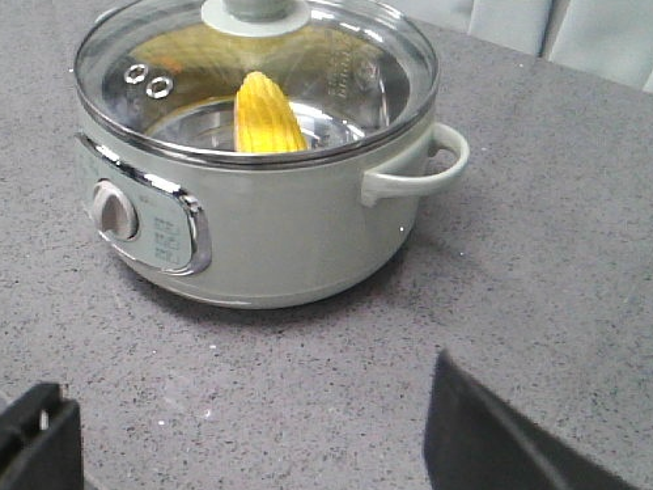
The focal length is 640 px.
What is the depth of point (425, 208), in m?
0.527
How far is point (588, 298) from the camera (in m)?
0.456
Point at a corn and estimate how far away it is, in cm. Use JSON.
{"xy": [264, 121], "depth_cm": 44.9}
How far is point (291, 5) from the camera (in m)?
0.398
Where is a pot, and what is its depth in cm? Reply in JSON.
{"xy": [230, 228], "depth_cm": 36.9}
